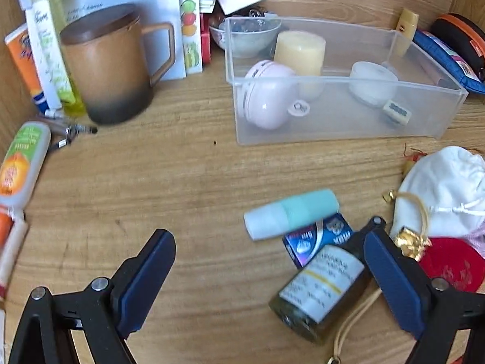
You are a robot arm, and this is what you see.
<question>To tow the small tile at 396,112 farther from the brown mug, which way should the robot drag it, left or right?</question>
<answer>right</answer>
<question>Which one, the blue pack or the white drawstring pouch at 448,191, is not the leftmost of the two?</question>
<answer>the white drawstring pouch</answer>
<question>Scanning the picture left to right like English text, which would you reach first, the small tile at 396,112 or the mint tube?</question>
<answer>the mint tube</answer>
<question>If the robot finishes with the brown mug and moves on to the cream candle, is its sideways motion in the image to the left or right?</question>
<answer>right</answer>
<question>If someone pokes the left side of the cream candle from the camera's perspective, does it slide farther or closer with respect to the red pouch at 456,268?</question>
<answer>closer</answer>
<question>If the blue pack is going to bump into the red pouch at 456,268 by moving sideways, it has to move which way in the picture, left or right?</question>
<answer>right</answer>
